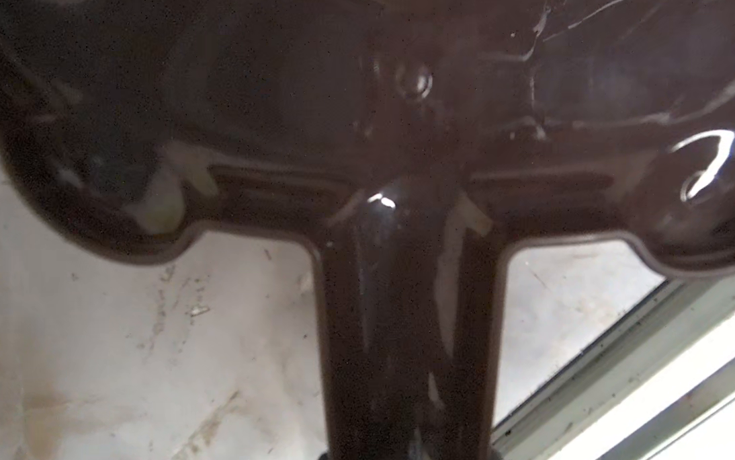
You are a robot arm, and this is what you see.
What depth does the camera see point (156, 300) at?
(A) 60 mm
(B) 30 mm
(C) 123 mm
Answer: C
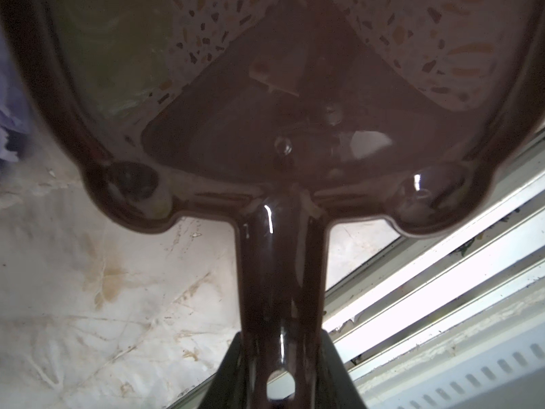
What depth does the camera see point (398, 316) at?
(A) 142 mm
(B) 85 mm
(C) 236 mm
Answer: A
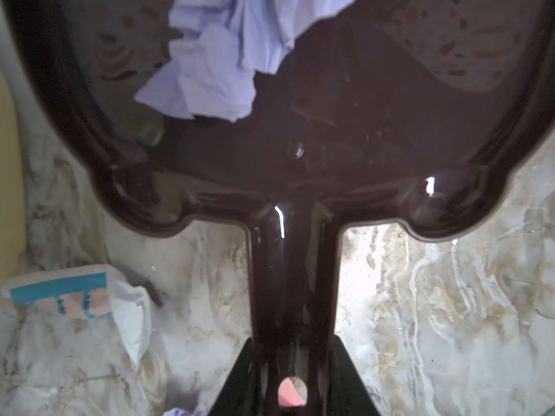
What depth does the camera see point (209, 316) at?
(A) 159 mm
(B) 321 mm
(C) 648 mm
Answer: A
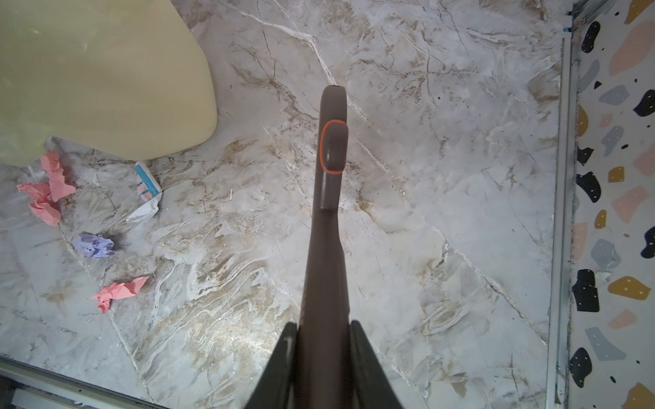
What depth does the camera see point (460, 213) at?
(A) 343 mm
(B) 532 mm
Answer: A
